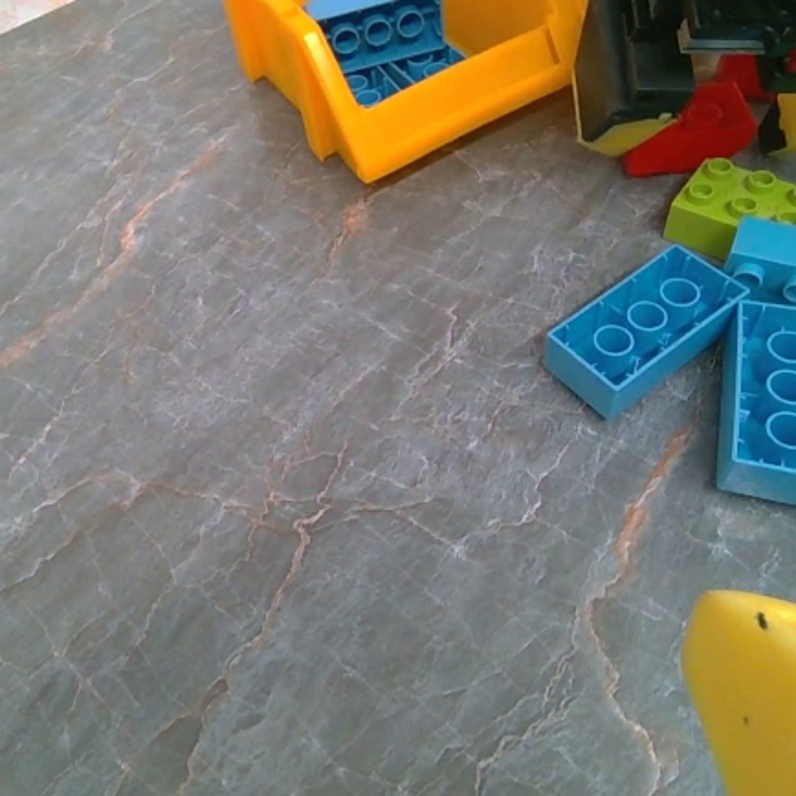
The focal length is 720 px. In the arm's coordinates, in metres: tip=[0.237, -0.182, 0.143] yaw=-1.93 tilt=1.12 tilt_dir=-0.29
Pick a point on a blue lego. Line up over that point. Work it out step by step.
Blue lego: at (789, 263)
Going straight down, the gripper lands at: (404, 781)
Gap right in the picture ≈ 0.140 m
Gap up in the picture ≈ 0.142 m
Picture right, in the arm's axes = (cos(yaw), sin(yaw)) = (cos(-1.93), sin(-1.93)) = (-0.352, -0.936)
Picture up, in the arm's axes = (-sin(yaw), cos(yaw)) = (0.936, -0.352)
Move = gap right × picture right + gap up × picture up = 0.140 × (-0.352, -0.936) + 0.142 × (0.936, -0.352) = (0.084, -0.181) m
Goal = tip + move = (0.237, -0.182) + (0.084, -0.181) = (0.321, -0.363) m
Length of the move = √(0.084² + (-0.181)²) = 0.200 m
Lined up already (within 0.02 m)? 0.200 ≥ 0.02, so no
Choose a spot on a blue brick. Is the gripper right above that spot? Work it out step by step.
Blue brick: at (663, 314)
Going straight down, the gripper lands at: (404, 781)
Gap right in the picture ≈ 0.099 m
Gap up in the picture ≈ 0.133 m
Picture right, in the arm's axes = (cos(yaw), sin(yaw)) = (cos(-1.93), sin(-1.93)) = (-0.352, -0.936)
Picture up, in the arm's axes = (-sin(yaw), cos(yaw)) = (0.936, -0.352)
Move = gap right × picture right + gap up × picture up = 0.099 × (-0.352, -0.936) + 0.133 × (0.936, -0.352) = (0.090, -0.139) m
Goal = tip + move = (0.237, -0.182) + (0.090, -0.139) = (0.327, -0.321) m
Length of the move = √(0.090² + (-0.139)²) = 0.166 m
Lined up (within 0.02 m)? 0.166 ≥ 0.02, so no
